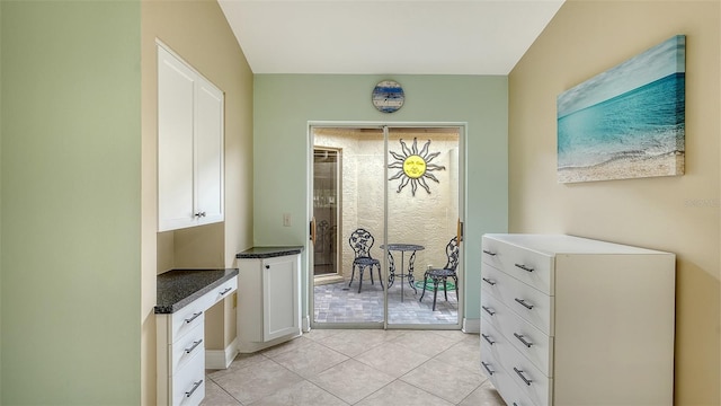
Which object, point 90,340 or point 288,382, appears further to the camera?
point 288,382

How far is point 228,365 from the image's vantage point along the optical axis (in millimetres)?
2641

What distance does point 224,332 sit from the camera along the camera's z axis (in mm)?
2633

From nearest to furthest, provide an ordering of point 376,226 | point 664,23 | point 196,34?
point 664,23, point 196,34, point 376,226

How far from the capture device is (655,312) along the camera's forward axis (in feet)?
4.76

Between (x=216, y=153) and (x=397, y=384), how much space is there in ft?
7.20

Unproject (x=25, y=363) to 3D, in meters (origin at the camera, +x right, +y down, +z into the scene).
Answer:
(-1.59, 0.76, 1.52)

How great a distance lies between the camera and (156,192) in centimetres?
166

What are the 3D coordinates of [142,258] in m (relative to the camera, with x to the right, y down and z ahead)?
(-1.04, 0.27, 1.53)

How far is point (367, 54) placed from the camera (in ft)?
9.93

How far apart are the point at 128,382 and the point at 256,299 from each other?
4.42 feet

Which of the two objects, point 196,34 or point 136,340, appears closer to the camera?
point 136,340

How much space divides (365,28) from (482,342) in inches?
104

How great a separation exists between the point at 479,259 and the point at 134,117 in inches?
123

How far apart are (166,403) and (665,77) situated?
2830 millimetres

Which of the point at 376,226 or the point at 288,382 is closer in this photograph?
the point at 288,382

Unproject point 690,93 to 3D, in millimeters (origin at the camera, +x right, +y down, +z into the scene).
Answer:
(1421, -474, 1382)

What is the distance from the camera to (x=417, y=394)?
2.26 m

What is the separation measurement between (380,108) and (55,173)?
260 cm

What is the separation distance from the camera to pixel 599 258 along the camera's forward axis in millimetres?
1479

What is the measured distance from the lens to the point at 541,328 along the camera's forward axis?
1.57m

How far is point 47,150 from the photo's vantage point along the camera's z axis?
4.99 ft

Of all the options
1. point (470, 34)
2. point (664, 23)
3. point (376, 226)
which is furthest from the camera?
point (376, 226)
